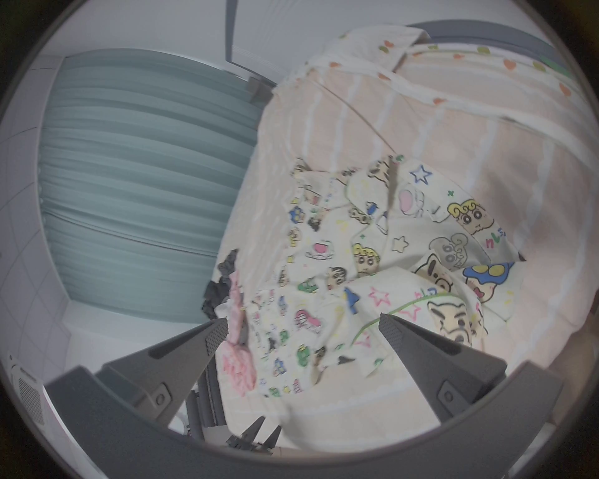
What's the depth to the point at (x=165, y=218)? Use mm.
1298 millimetres

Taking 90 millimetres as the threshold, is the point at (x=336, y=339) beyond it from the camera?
yes

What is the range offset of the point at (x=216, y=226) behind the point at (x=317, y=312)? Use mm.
1319 millimetres

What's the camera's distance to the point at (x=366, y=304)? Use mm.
168 millimetres

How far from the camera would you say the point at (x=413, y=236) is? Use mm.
168 millimetres

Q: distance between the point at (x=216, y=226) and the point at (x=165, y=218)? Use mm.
530 millimetres

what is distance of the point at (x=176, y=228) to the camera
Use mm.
1396 millimetres

